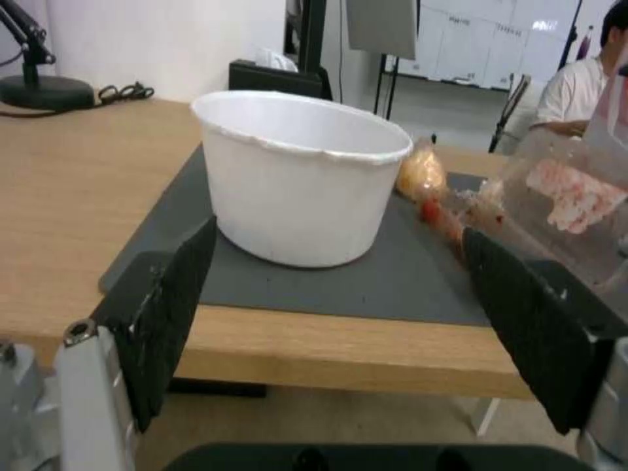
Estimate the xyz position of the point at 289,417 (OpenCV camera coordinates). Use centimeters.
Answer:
(-8.5, 47.8, 111.0)

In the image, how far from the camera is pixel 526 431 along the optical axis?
119.5 cm

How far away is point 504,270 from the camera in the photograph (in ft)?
0.322

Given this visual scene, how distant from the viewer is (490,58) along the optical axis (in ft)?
9.526

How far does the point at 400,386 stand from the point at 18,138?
1.895 feet

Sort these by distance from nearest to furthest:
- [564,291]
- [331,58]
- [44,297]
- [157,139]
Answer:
[564,291] → [44,297] → [157,139] → [331,58]

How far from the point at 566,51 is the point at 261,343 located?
3.900m

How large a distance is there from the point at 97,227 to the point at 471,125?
3.508m

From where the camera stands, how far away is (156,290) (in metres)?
0.086

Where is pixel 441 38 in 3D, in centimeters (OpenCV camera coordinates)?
(113.5, -131.5, 279.4)

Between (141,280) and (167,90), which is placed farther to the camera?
(167,90)

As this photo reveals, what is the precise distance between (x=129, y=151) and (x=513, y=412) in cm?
146.4

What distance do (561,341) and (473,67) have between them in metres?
3.372

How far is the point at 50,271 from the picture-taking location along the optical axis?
261mm

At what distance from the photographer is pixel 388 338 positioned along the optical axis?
26.1cm

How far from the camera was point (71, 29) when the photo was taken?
74.2 centimetres

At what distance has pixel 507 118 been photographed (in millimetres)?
2200

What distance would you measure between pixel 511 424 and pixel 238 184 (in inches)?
54.12

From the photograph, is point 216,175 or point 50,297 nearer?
point 50,297

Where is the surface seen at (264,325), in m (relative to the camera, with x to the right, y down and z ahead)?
(-0.039, 0.053, 0.251)

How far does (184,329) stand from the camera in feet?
0.335

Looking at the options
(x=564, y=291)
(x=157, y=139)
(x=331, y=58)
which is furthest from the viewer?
(x=331, y=58)

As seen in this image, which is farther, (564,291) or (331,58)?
(331,58)
